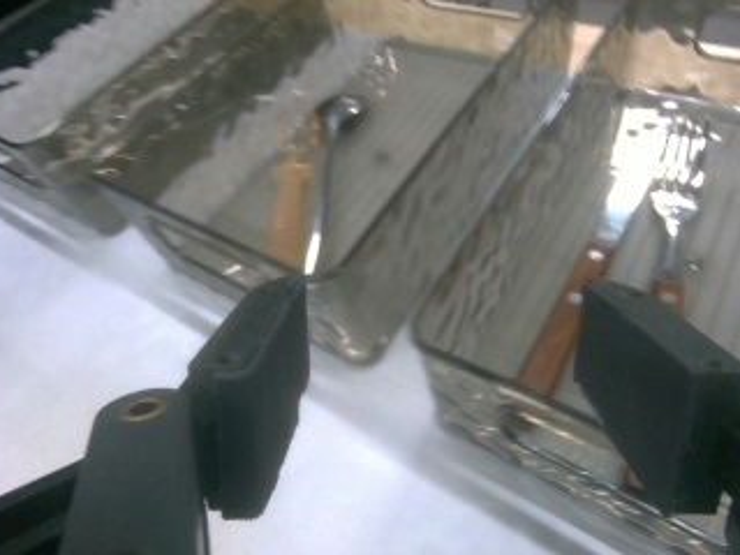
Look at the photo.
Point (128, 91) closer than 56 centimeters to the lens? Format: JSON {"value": true}
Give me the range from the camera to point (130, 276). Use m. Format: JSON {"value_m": 0.308}
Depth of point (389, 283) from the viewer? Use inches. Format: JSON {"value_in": 8.7}
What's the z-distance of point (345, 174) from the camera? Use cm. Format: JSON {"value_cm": 32.0}
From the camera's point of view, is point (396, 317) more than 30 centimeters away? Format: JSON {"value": false}
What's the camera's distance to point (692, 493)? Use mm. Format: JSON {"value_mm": 70}
